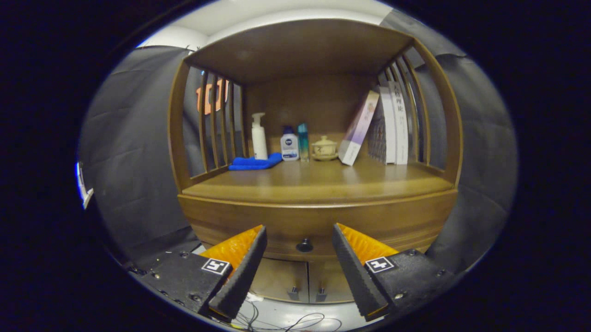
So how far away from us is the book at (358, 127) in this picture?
~0.346m.
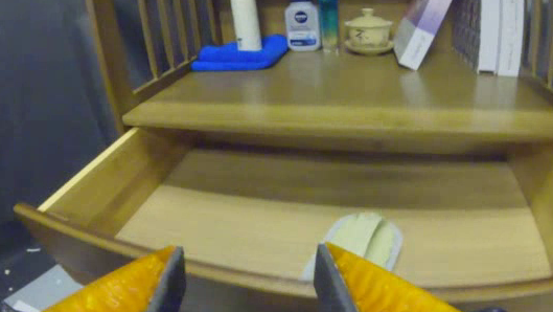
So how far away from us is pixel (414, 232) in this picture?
~0.331m.
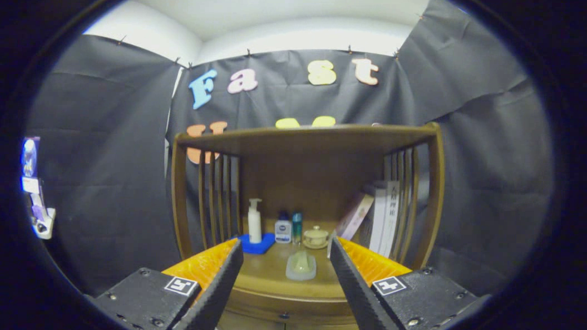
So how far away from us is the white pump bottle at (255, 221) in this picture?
~0.581m.
